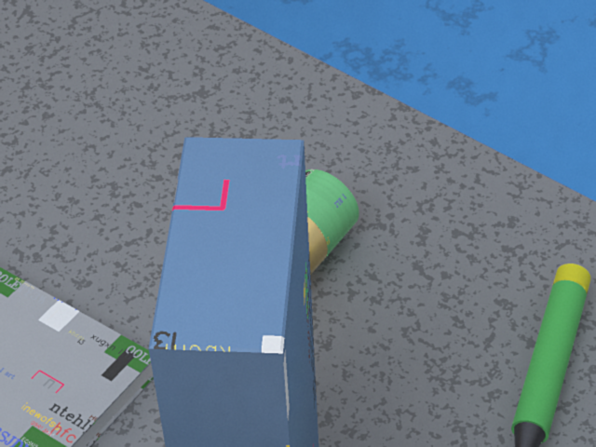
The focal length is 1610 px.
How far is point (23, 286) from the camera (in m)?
0.70
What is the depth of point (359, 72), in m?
1.85
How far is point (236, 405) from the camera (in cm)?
47.8
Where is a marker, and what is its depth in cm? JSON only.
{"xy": [550, 356], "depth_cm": 65.6}
